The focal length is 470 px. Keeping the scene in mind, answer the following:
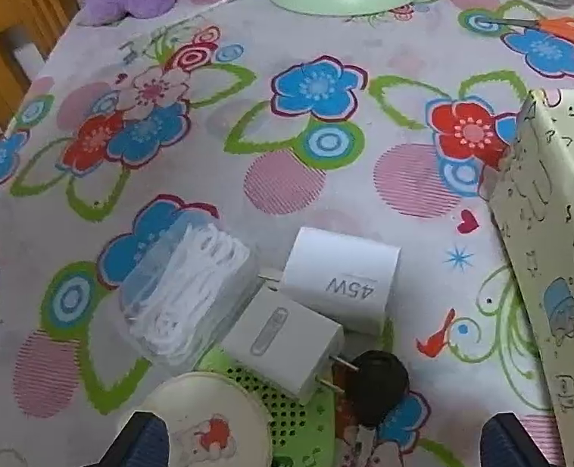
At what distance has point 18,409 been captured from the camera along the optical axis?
24.6 cm

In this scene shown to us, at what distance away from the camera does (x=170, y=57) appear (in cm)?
42.9

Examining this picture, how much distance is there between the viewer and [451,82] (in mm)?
349

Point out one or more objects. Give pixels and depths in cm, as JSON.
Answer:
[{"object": "green perforated disc", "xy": [296, 421], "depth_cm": 21.3}, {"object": "cream round case", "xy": [206, 450], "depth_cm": 20.2}, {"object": "black key", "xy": [380, 383], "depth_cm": 22.2}, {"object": "yellow-green fabric basket", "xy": [554, 270], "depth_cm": 18.5}]

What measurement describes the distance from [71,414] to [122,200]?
0.155 meters

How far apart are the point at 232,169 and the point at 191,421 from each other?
0.177 metres

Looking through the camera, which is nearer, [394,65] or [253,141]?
[253,141]

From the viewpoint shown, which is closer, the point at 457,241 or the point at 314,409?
the point at 314,409

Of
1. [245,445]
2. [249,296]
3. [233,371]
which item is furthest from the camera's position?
[249,296]

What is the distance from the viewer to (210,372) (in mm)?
224

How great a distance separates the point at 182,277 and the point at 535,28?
1.333 ft

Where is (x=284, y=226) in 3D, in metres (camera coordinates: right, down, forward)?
(-0.002, -0.004, 0.289)

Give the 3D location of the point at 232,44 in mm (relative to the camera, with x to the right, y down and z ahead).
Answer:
(-54, -183, 422)

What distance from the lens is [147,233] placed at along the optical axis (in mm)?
305

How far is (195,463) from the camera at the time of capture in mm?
199

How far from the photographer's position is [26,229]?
33.1 centimetres

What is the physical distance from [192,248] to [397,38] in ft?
0.896

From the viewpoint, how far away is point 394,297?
0.825 ft
